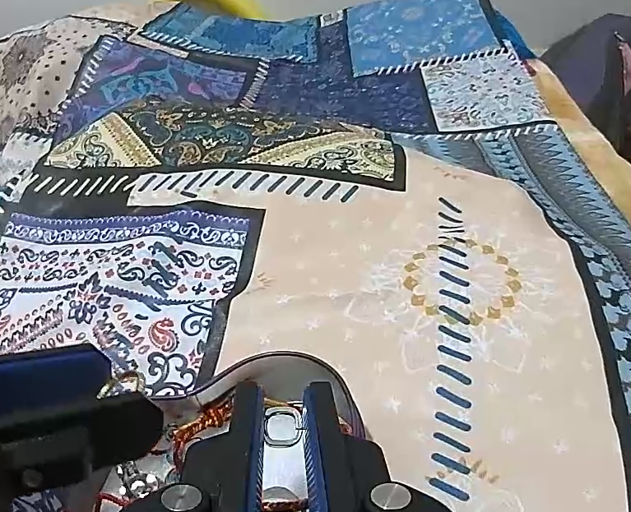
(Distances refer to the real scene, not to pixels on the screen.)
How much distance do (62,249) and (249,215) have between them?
0.115 metres

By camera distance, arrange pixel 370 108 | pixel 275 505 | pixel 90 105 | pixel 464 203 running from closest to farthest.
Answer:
pixel 275 505 → pixel 464 203 → pixel 90 105 → pixel 370 108

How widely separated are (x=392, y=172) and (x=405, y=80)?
31.4cm

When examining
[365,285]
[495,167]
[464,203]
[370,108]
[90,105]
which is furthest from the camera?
[370,108]

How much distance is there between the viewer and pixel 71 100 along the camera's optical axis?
1.628 ft

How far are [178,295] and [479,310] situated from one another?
14.2cm

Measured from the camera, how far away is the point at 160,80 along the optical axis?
1.757 ft

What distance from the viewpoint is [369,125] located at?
50.4 cm

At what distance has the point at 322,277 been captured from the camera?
238 mm

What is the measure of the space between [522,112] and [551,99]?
0.061 metres

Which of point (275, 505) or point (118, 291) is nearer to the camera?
point (275, 505)

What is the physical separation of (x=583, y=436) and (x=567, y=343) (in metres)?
0.045

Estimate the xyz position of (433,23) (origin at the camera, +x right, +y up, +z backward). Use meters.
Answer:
(0.157, 0.299, -0.596)

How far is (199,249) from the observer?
25.9 centimetres

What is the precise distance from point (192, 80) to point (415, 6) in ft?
1.034

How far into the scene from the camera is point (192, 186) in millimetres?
283

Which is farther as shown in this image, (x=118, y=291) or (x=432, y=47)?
(x=432, y=47)

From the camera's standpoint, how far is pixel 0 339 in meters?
0.225

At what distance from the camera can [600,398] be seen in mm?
165

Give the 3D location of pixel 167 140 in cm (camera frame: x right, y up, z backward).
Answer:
(-9.5, 7.5, -31.5)

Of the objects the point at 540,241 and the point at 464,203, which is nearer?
the point at 540,241

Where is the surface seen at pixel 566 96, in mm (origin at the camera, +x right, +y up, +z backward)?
(287, 181, -509)

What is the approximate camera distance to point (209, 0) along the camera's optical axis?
1.250m
